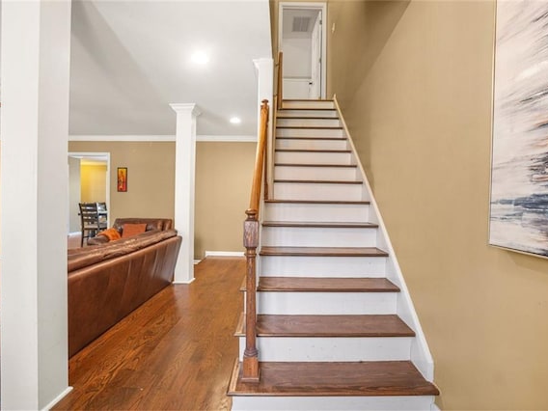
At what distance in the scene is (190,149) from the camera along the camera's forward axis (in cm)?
404

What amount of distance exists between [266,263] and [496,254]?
1.39 metres

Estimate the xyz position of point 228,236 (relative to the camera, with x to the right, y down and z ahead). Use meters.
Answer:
(-0.94, 0.65, 5.99)

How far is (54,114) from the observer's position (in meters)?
1.56

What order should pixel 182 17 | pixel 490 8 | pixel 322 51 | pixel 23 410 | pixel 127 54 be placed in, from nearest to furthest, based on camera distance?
pixel 490 8, pixel 23 410, pixel 182 17, pixel 127 54, pixel 322 51

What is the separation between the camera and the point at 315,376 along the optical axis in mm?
1519

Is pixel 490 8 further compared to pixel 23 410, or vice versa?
pixel 23 410

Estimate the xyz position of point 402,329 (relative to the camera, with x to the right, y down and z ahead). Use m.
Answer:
(0.75, 0.72, 1.64)

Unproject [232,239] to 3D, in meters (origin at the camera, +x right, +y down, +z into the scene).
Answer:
(-0.86, 0.71, 5.98)

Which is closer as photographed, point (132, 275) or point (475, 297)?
point (475, 297)

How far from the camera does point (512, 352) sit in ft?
3.14

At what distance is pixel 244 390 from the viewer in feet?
4.64

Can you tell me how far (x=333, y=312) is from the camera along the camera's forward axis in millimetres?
1855

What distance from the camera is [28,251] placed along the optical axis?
1.45m

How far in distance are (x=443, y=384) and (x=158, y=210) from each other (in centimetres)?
592

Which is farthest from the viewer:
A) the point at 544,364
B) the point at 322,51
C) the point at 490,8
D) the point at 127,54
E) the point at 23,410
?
the point at 322,51

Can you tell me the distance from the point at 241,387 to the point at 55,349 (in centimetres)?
104

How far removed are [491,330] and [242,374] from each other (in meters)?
1.15

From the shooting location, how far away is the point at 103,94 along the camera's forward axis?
376 cm

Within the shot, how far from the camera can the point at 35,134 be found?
1455 millimetres

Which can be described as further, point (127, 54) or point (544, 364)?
point (127, 54)

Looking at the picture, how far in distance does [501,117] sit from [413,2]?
1197mm

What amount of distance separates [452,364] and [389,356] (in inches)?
15.5
